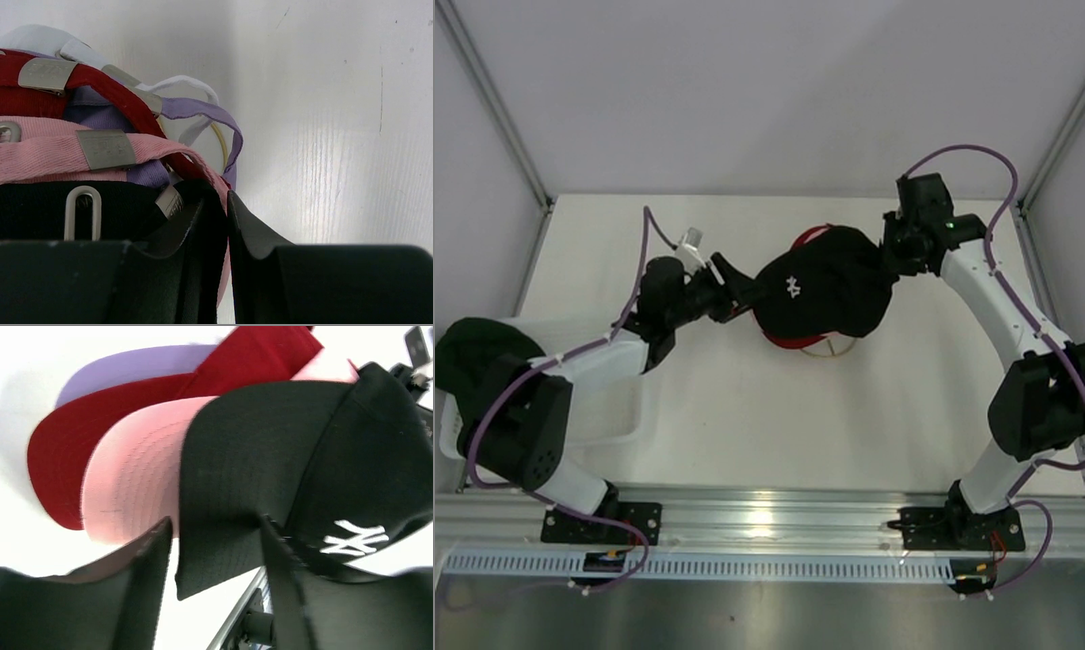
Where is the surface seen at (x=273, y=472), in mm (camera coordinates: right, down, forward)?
(32, -8, 148)

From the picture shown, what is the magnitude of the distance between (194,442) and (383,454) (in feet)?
0.37

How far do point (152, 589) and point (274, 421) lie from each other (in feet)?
0.34

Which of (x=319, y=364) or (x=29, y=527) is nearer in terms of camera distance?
(x=319, y=364)

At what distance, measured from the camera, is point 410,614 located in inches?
1.48

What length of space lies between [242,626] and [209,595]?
0.15 meters

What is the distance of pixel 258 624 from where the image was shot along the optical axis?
54.4 centimetres

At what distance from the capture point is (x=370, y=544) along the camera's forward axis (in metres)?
0.17

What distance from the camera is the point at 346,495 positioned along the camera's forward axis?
0.16 meters

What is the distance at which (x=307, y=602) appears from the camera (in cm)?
7.1

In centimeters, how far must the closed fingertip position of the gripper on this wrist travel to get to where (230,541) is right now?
1.7

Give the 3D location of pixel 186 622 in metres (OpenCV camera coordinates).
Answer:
(-0.043, 0.206, 0.395)

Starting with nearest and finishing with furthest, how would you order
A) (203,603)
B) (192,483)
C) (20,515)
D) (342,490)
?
(192,483) < (342,490) < (20,515) < (203,603)

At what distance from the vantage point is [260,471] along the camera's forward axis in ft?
0.47

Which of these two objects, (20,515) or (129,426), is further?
(20,515)

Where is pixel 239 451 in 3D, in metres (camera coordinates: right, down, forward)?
(0.012, -0.018, 0.139)

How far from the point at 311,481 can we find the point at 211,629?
39.9 centimetres

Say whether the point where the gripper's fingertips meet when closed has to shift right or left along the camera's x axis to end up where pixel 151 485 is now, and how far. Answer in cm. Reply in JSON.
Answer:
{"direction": "left", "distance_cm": 3.3}

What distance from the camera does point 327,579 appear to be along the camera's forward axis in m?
0.06

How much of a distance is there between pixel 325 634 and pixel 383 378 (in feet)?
0.51

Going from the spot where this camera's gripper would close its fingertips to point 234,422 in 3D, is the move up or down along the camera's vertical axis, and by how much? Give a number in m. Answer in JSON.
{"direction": "up", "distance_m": 0.051}

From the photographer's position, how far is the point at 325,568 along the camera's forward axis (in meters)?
0.07

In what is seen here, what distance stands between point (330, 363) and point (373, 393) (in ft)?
0.11

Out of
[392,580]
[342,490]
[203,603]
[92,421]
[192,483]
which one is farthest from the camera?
[203,603]

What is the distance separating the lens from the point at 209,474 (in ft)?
0.44

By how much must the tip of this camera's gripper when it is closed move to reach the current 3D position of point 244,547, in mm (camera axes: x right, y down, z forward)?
(19, 18, 6)

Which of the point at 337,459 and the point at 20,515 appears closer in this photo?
the point at 337,459
